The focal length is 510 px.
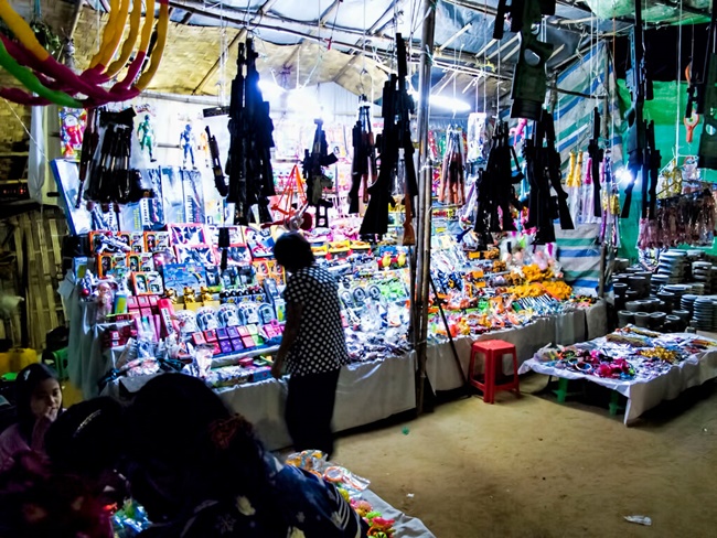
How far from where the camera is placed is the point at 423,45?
4480mm

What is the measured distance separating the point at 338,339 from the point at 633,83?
2.96 meters

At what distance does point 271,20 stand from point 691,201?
4.90m

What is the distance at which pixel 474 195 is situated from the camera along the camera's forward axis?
18.4ft

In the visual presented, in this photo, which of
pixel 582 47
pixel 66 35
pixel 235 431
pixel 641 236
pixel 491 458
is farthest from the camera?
pixel 582 47

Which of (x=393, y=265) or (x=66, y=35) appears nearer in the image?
(x=66, y=35)

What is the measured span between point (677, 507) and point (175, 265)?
177 inches

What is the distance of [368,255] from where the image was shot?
6328 millimetres

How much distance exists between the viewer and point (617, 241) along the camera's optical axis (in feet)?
22.5

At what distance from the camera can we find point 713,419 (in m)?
4.74

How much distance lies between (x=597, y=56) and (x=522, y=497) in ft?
18.8

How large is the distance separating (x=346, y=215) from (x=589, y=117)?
3776 millimetres

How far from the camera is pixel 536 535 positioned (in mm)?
3012

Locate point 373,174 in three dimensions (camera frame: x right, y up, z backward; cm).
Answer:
(13, 83, -450)

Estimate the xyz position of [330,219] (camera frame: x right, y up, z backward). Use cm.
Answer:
(-35, 60, -627)

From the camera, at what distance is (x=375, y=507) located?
91.6 inches

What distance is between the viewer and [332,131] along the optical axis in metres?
6.41

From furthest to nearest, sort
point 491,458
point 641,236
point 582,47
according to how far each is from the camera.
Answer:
point 582,47 > point 641,236 > point 491,458

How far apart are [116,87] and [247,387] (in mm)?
2501

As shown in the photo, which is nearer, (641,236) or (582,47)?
(641,236)

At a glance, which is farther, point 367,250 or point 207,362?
point 367,250

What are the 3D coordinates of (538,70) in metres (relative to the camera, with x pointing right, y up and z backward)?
(1.02, 1.13, -2.88)

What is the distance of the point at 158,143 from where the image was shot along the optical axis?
5.63m
